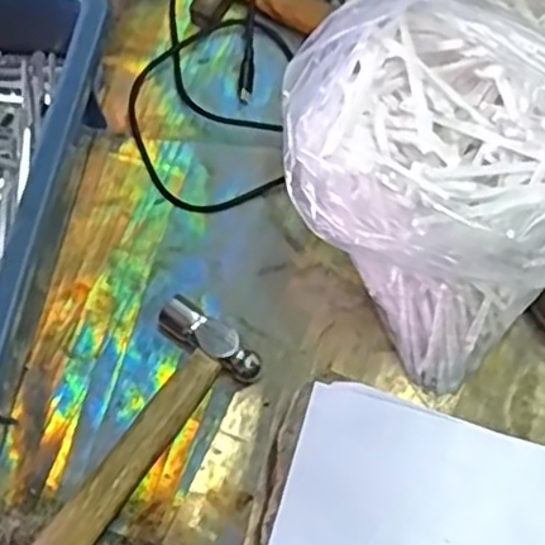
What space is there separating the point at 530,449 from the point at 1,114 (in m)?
0.35

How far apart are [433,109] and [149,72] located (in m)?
0.21

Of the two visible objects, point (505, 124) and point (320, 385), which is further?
point (320, 385)

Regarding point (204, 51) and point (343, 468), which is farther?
point (204, 51)

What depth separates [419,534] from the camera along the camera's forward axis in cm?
36.3

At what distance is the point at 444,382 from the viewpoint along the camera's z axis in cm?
42.0

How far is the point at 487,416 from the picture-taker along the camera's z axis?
0.43 meters

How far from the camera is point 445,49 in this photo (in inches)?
14.08

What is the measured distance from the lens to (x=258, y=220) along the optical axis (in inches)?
18.39

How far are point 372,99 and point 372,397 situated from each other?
14.0cm

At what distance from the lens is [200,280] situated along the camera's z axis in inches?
18.06

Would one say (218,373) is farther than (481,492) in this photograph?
Yes

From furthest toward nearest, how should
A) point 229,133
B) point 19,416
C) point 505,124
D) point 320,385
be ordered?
point 229,133 → point 19,416 → point 320,385 → point 505,124

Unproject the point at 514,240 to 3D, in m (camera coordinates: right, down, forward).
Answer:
(0.100, -0.013, 0.332)

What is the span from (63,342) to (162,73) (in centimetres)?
17.6

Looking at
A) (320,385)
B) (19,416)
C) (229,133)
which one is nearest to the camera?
(320,385)

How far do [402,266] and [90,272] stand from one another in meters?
0.18

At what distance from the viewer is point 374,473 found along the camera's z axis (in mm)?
370

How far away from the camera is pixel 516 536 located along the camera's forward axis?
364mm

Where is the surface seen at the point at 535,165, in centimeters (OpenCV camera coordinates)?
(11.3, -4.6, 34.3)

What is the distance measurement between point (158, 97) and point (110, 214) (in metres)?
0.08

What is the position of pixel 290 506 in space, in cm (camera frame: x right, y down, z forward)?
(0.8, 10.9, 36.9)

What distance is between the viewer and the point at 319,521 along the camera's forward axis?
36.4 centimetres
